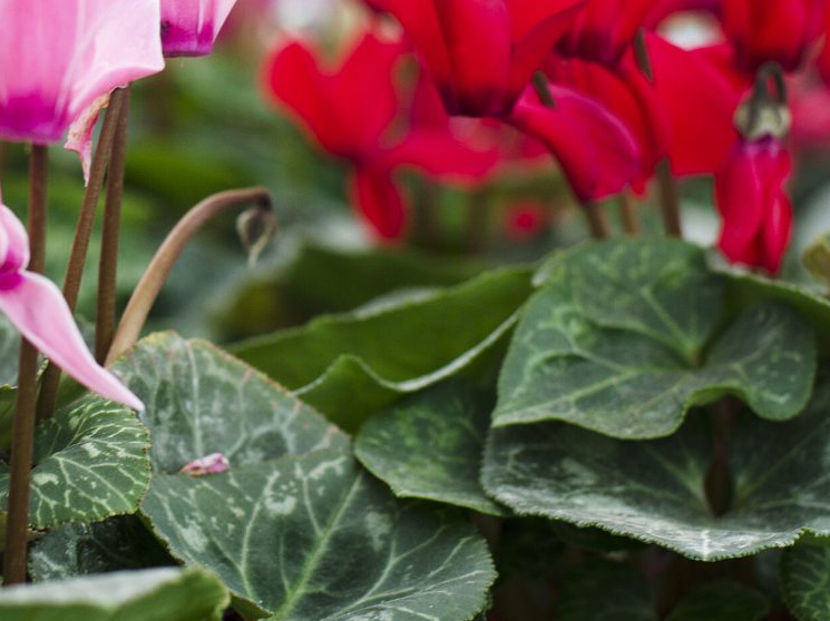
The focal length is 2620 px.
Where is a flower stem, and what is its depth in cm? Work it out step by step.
Location: (26, 395)
Opposite edges: (15, 582), (42, 145)
Span in pixels = √((42 − 15)² + (582 − 145)²) = 438 px
Actual span ≈ 5.3 cm
Depth = focal length × actual span ÷ span in pixels = 2620 × 5.3 ÷ 438 = 31.7 cm
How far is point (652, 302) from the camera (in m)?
0.404
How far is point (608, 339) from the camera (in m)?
0.399
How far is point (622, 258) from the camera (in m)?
0.405
